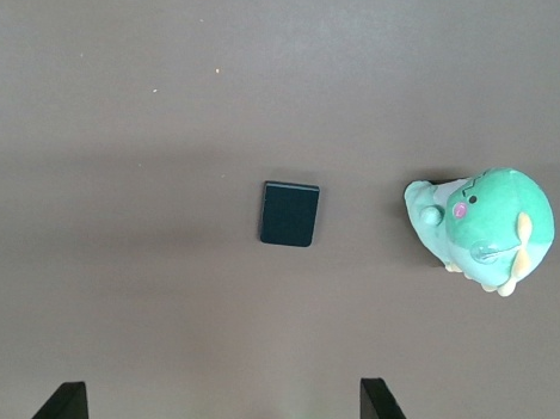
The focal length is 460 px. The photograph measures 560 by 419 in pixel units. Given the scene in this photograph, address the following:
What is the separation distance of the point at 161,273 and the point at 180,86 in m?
0.257

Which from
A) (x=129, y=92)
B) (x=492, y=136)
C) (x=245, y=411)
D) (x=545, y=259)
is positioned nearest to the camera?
(x=129, y=92)

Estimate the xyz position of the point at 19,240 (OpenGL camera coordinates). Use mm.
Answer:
(-361, -43, -619)

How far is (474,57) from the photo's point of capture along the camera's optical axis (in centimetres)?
58.6

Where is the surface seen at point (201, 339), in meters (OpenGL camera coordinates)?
(-0.117, -0.192, -0.673)

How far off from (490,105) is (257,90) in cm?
29.7

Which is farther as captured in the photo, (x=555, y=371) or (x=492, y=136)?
(x=555, y=371)

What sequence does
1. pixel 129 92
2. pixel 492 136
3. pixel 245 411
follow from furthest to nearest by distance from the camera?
pixel 245 411, pixel 492 136, pixel 129 92

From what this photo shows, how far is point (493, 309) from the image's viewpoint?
0.682 m

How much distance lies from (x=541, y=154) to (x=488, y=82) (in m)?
0.122

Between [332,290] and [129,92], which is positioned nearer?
[129,92]

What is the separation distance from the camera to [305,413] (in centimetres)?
71.5

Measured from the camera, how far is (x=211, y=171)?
607mm

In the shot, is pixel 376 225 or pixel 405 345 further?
pixel 405 345

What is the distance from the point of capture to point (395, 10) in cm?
56.6

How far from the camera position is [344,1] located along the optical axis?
0.560 metres

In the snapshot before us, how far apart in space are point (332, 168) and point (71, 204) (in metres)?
0.354

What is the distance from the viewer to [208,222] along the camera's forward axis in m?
0.626

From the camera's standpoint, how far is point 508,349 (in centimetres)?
70.1

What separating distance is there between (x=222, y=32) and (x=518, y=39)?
0.362m

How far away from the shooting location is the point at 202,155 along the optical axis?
23.67 inches

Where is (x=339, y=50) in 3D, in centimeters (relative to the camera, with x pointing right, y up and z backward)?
(7.3, 19.5, -57.5)

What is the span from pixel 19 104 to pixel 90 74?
0.101 metres
